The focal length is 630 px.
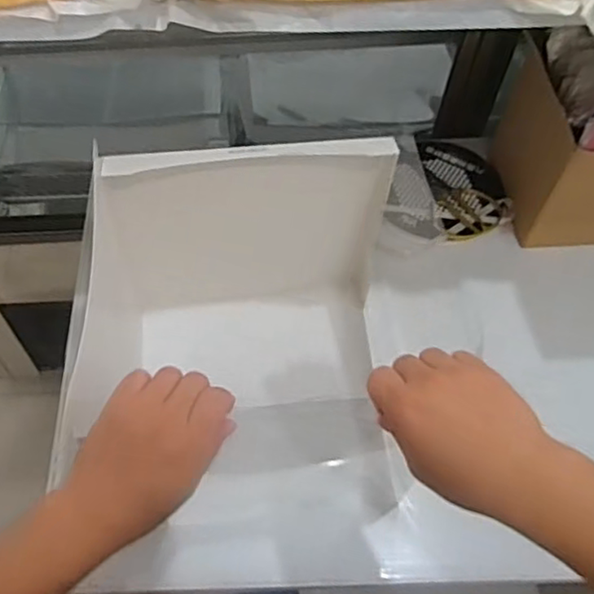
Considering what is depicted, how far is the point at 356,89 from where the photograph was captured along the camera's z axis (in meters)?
1.288

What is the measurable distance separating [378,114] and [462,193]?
0.454 m

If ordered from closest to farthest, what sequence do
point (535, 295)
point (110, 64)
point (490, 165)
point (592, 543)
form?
point (592, 543) < point (535, 295) < point (490, 165) < point (110, 64)

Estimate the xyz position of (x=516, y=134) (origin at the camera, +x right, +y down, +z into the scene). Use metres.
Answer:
(0.292, -0.219, 0.889)

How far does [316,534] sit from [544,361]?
33.8 cm

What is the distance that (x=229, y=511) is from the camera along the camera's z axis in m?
0.639

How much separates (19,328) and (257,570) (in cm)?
86.2

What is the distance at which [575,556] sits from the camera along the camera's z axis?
1.115 ft

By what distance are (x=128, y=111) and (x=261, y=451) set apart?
899 mm

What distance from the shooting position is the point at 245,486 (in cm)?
64.9

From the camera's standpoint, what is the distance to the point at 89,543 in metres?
0.364

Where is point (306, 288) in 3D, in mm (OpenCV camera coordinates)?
(9, -10, 736)

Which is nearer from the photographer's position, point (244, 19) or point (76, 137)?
point (244, 19)

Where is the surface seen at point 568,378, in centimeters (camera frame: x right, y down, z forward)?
(30.9, 9.4, 77.3)

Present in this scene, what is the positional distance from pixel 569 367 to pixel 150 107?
0.945 meters

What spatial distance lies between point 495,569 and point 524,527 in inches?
12.60

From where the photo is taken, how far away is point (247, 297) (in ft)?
2.405

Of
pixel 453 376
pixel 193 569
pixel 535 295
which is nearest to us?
pixel 453 376

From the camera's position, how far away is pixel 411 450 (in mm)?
396

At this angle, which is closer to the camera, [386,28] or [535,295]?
[386,28]

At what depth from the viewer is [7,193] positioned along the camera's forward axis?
1074 millimetres

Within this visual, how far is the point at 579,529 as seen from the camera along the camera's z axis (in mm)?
337

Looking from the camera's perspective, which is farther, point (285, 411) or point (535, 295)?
point (535, 295)
